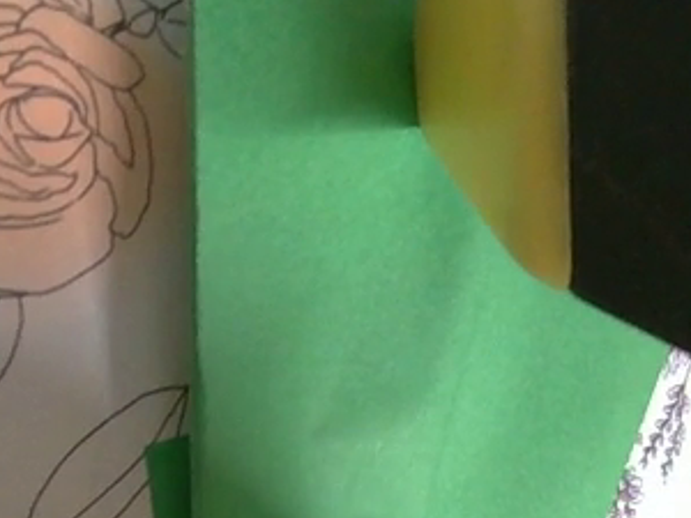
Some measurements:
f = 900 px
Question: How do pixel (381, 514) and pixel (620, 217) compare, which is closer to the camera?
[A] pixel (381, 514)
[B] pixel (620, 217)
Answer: [B]

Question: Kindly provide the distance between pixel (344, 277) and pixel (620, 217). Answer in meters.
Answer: 0.03 m

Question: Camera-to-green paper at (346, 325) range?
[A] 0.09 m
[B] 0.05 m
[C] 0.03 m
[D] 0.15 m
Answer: [A]

